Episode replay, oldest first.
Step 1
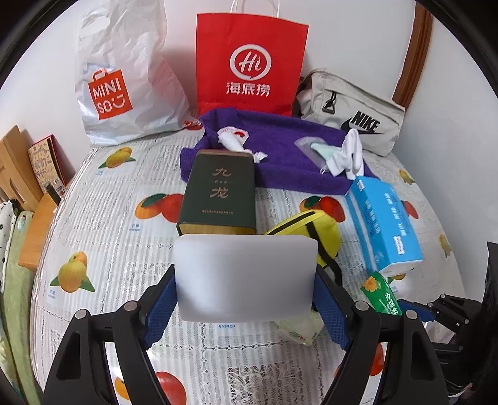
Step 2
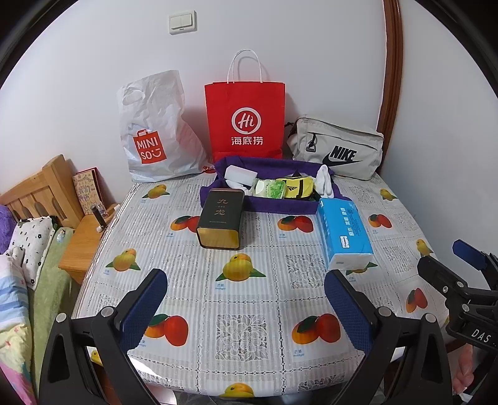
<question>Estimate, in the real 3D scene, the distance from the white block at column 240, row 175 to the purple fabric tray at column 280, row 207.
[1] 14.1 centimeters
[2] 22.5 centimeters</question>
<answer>1</answer>
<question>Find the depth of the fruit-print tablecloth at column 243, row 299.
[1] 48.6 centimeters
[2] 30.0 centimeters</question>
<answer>2</answer>
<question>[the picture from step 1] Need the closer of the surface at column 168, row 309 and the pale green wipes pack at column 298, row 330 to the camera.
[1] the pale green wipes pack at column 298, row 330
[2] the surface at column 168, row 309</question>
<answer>2</answer>
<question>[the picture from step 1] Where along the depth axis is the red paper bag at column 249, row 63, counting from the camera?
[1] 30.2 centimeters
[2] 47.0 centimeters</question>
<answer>1</answer>
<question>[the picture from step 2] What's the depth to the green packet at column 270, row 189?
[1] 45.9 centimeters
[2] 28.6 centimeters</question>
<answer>1</answer>
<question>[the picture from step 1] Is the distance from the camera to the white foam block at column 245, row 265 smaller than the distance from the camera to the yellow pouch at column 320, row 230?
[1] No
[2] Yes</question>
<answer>2</answer>
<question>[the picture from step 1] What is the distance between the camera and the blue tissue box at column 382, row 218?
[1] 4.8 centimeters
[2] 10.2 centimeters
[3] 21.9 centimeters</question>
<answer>3</answer>
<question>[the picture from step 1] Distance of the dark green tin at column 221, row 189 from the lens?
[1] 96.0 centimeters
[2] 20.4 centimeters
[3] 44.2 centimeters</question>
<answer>2</answer>
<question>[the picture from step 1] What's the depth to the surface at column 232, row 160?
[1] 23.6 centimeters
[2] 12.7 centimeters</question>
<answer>1</answer>
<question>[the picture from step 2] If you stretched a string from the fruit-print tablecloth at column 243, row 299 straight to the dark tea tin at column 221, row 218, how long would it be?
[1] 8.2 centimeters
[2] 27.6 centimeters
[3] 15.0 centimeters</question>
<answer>3</answer>
